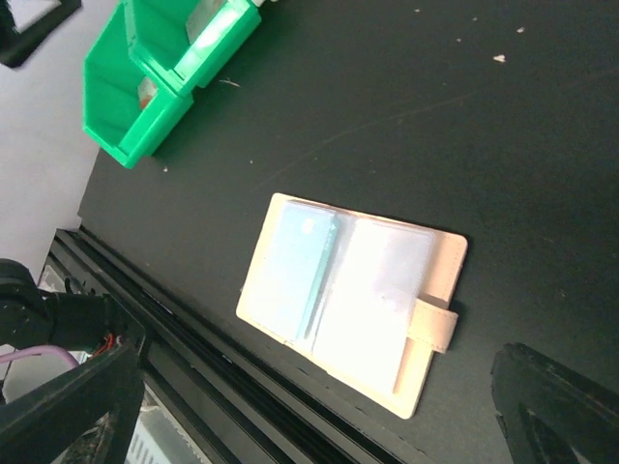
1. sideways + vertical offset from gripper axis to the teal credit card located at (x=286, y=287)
1.9 cm to the left, 8.2 cm down
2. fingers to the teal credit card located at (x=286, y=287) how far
around 17.7 cm
